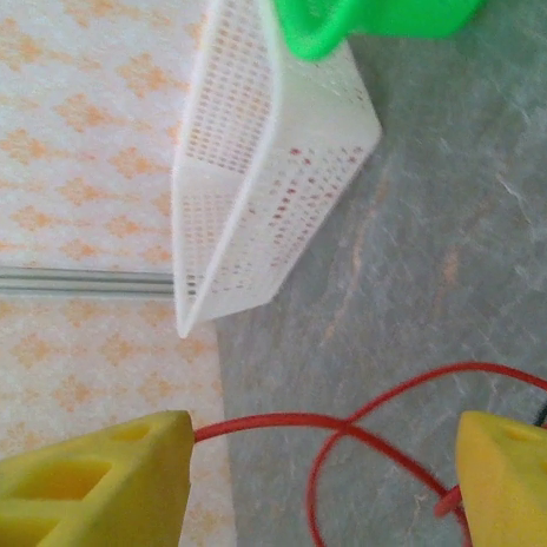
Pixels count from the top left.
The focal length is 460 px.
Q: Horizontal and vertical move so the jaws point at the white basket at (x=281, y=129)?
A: 2.7 centimetres left, 2.2 centimetres up.
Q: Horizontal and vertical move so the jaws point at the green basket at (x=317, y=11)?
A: 0.5 centimetres left, 8.7 centimetres up.
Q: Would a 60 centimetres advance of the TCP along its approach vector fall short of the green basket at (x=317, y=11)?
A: No.
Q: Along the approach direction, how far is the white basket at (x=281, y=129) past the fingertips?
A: 21.8 centimetres.
